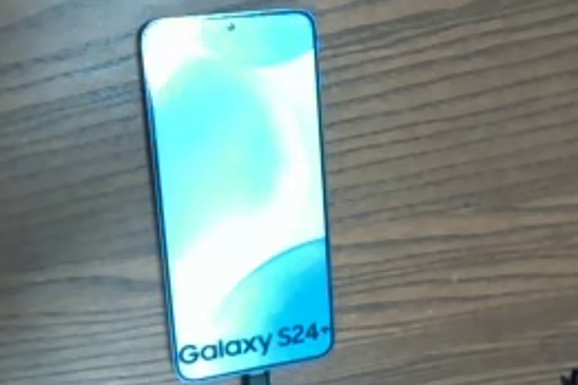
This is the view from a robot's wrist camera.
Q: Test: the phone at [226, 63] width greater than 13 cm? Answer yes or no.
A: No
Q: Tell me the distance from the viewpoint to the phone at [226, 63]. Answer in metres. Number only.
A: 0.300
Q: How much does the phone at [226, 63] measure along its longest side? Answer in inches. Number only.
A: 6.2
